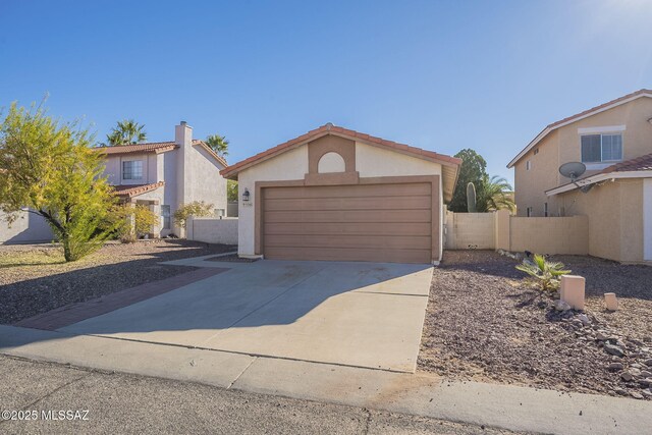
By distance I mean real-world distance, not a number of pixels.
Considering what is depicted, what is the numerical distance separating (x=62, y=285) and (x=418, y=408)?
27.4ft

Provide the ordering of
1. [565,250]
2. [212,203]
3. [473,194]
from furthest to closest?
[212,203], [473,194], [565,250]

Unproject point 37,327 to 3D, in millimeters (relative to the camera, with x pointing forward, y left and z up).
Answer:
(5527, 4273, -1628)

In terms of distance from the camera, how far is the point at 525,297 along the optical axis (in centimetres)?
676

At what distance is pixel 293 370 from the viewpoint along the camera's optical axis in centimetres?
395

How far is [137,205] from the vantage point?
2102 centimetres

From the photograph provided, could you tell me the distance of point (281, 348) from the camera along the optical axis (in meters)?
4.54

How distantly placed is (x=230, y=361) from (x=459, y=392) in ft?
7.97

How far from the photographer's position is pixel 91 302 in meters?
7.04

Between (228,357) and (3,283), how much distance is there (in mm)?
7388

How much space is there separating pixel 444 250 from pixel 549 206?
647 centimetres

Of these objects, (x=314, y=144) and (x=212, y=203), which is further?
(x=212, y=203)

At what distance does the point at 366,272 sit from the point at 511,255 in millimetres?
7077

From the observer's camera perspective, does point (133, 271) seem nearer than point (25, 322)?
No

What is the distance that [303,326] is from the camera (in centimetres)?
541

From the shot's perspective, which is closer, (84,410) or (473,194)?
(84,410)

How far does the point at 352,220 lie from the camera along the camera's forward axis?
37.3 ft

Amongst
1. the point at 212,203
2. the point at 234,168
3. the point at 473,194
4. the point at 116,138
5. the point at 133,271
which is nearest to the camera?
the point at 133,271

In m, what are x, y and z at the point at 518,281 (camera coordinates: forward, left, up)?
(8.44, -4.34, -1.45)

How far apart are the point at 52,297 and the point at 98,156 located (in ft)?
22.9

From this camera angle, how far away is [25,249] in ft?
55.0

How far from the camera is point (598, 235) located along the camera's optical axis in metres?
13.3

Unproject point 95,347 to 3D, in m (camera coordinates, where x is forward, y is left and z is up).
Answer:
(4.66, 2.88, -1.63)
